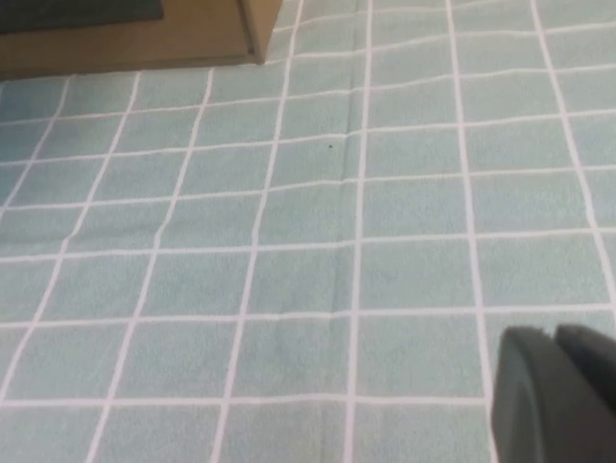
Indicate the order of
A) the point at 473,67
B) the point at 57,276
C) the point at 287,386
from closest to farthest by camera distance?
the point at 287,386 < the point at 57,276 < the point at 473,67

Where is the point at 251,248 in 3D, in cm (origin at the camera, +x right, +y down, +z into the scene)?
(-2.6, 0.8, 31.7)

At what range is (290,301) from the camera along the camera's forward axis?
0.952ft

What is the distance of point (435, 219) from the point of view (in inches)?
12.21

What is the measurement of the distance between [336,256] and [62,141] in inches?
7.68

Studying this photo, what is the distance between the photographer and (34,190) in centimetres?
37.6

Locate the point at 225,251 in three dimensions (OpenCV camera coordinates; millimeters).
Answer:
(-38, 9, 318)

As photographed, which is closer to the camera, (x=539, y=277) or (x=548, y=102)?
(x=539, y=277)

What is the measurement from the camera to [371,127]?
0.364 meters

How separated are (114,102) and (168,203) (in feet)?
0.361

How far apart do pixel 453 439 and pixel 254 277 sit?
0.361 ft

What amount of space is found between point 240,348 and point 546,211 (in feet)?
0.464

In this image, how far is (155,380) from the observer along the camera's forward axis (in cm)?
27.4

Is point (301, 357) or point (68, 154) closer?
point (301, 357)

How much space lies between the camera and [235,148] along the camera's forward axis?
37.2cm

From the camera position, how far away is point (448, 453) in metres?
0.233

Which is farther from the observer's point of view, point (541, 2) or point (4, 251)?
point (541, 2)

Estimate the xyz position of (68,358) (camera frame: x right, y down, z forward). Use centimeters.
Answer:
(-10.0, 5.3, 28.8)

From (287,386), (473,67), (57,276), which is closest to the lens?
(287,386)

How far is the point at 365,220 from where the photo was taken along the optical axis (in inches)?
12.47

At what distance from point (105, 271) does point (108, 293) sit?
0.015 meters

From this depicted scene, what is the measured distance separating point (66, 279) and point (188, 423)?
10.7 centimetres

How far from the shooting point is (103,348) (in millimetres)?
289
